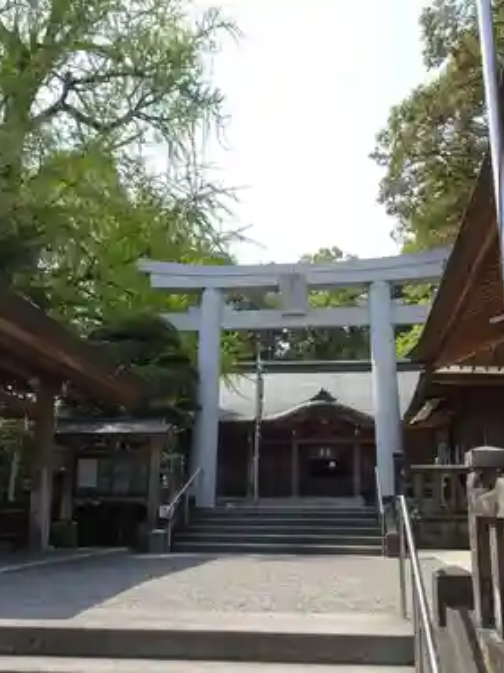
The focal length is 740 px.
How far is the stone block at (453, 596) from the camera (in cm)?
448.8
